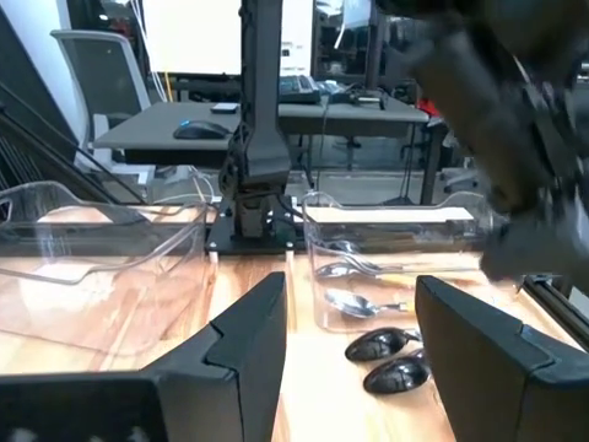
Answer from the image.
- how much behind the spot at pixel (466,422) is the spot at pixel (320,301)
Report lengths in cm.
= 38.9
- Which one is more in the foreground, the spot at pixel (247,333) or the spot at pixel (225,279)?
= spot at pixel (247,333)
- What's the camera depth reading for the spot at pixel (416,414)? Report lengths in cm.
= 33.2
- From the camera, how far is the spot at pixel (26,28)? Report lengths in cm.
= 271.3
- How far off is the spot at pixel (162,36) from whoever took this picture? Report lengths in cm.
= 264.7
